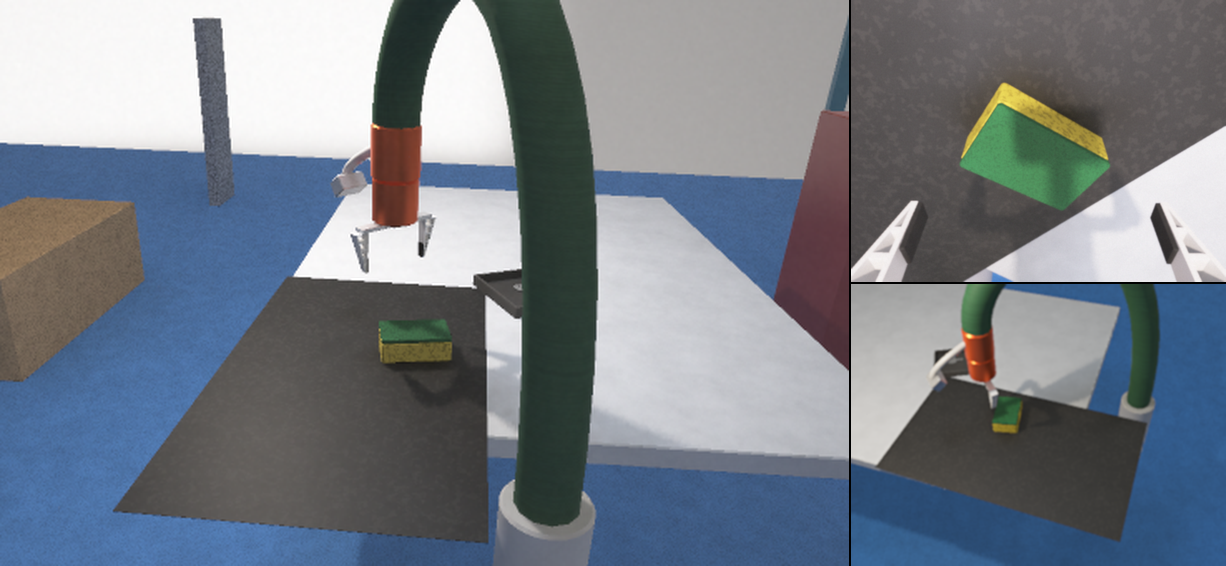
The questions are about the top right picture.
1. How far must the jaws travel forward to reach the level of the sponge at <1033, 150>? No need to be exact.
Approximately 8 centimeters.
